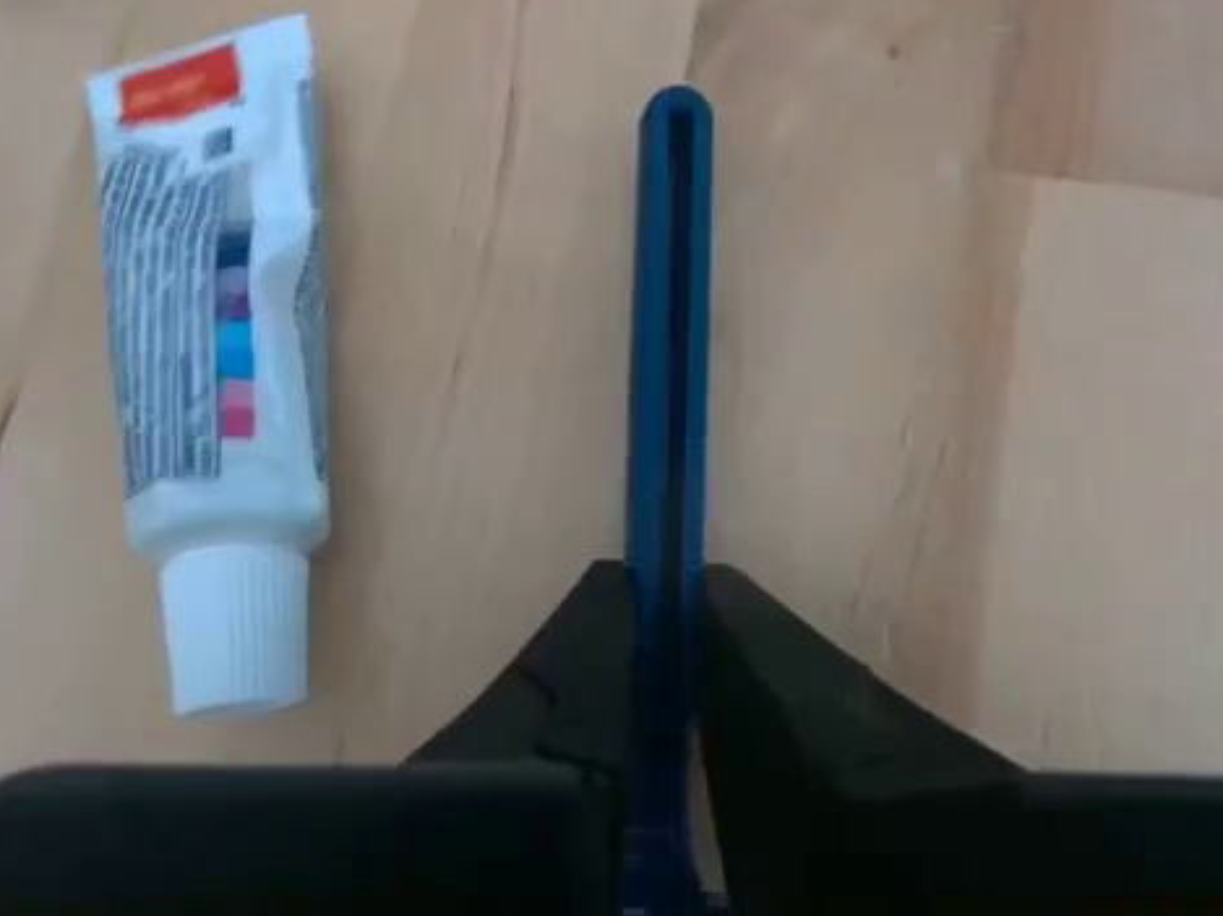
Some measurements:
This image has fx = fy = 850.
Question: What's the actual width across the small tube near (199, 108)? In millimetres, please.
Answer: Approximately 24mm.

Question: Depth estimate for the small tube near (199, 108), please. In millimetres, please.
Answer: I'd estimate 108mm.

